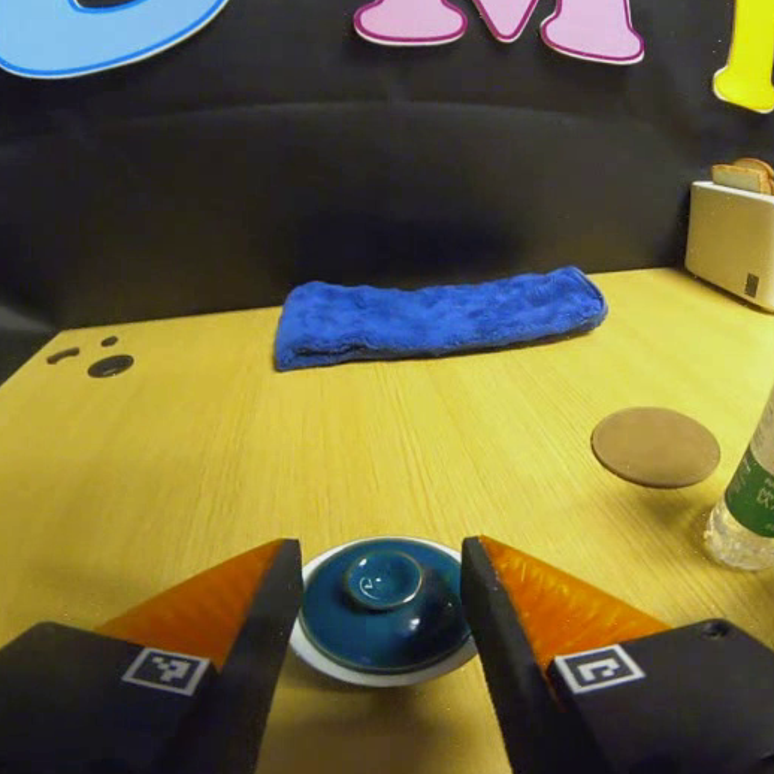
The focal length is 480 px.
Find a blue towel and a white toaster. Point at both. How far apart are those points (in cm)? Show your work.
Blue towel: at (342, 323), depth ≈ 48.3 cm
White toaster: at (755, 233), depth ≈ 43.6 cm
Offset in the image plane ≈ 52.6 cm
Depth offset = 48.3 − 43.6 = 4.7 cm
Straight-line distance = √(offset in the image plane² + depth offset²) = √(52.6² + 4.7²) = 52.8 cm
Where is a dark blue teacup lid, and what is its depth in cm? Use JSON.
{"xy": [383, 614], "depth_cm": 13.0}
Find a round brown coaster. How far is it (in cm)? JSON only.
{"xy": [655, 447], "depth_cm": 27.7}
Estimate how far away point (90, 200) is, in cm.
45.2
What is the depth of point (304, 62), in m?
0.402
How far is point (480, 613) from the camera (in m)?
0.108
